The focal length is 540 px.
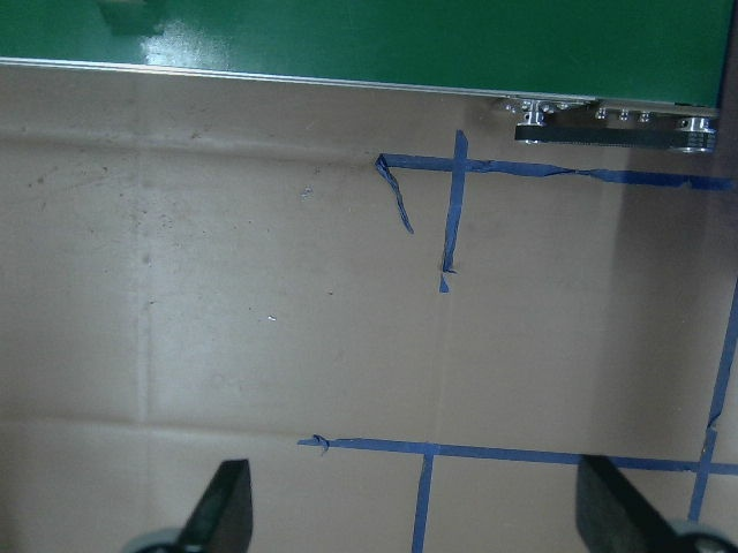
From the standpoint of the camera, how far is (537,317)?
44.2 centimetres

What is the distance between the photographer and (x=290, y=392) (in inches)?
17.97

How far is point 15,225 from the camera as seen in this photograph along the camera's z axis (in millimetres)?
433

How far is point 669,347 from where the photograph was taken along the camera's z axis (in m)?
0.45

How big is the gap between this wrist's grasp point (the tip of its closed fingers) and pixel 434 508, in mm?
350

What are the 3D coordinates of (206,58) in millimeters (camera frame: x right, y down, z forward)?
(-105, -140, 343)

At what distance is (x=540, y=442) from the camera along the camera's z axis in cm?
46.2

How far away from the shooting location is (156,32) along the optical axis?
341 millimetres

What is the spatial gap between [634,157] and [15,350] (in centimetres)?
53.1

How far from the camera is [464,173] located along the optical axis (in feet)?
1.38

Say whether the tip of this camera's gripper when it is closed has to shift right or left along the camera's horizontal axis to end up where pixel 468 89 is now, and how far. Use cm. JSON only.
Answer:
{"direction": "right", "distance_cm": 5.0}

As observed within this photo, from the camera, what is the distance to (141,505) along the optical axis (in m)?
0.48

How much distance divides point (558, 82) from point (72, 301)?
0.41m

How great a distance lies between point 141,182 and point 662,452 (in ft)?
1.61

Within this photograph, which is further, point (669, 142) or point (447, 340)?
point (447, 340)

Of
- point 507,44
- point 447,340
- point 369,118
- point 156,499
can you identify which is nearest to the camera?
point 507,44

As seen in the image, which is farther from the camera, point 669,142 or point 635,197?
point 635,197

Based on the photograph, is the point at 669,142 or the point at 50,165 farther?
the point at 50,165

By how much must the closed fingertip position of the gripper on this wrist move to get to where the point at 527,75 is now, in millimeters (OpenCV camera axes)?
(88, -186, 181)

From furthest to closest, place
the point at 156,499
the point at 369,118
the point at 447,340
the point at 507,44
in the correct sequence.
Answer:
the point at 156,499 → the point at 447,340 → the point at 369,118 → the point at 507,44

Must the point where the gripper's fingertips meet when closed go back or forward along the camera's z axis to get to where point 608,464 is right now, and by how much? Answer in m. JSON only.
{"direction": "back", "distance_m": 0.023}

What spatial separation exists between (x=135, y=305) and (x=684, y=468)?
0.49 meters

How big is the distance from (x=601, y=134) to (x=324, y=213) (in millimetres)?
208

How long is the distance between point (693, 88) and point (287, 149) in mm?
283

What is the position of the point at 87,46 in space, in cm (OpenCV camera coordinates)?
(-18.3, -14.8, 34.3)

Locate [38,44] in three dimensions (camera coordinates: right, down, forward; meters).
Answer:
(-0.215, -0.150, 0.343)

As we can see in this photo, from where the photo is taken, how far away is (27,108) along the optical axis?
416 millimetres
